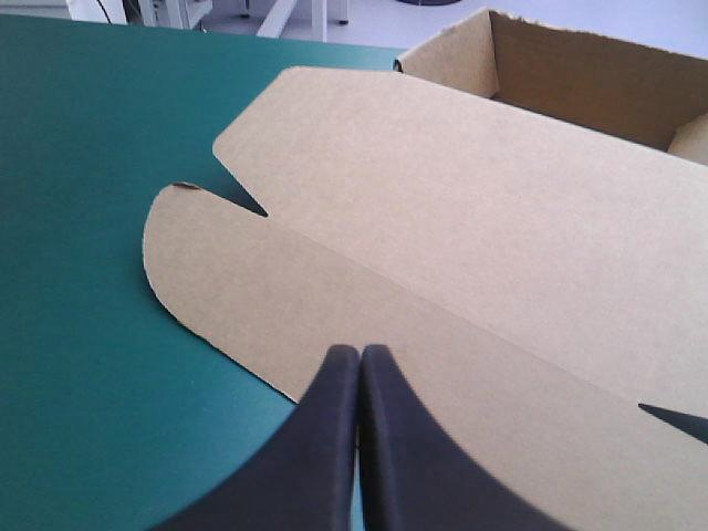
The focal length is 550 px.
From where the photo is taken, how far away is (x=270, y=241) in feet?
1.302

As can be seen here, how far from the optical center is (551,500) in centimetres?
26.5

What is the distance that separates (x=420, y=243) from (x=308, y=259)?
0.259 ft

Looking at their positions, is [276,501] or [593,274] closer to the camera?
[276,501]

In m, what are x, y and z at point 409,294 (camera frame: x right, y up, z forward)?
(0.036, -0.035, 0.347)

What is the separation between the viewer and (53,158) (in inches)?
20.25

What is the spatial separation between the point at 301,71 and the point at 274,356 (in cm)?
28.2

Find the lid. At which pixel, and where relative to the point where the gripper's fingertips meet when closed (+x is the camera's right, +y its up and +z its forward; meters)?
(466, 256), offset (0.072, 0.022, 0.232)

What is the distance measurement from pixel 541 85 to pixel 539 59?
0.029m

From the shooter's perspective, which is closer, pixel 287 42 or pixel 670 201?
pixel 670 201

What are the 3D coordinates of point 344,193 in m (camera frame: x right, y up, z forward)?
(-0.006, 0.035, 0.408)

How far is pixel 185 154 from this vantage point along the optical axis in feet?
1.736

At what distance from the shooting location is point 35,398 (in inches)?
12.94

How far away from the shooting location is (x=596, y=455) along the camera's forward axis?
272mm

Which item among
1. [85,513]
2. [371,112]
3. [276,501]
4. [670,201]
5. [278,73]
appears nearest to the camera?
[276,501]

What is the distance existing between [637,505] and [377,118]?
0.312m

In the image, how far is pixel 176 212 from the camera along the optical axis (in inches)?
17.40

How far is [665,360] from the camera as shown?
0.963ft
